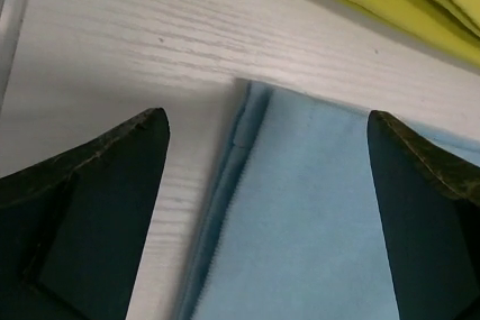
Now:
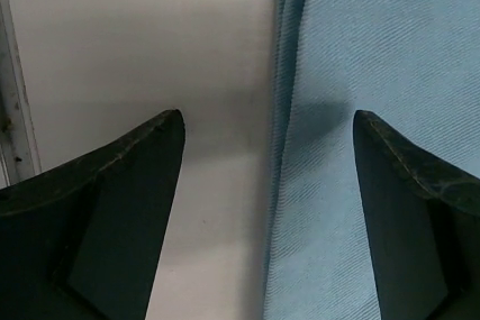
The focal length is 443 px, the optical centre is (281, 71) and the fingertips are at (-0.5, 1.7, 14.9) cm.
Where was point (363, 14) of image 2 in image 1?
[276, 204]
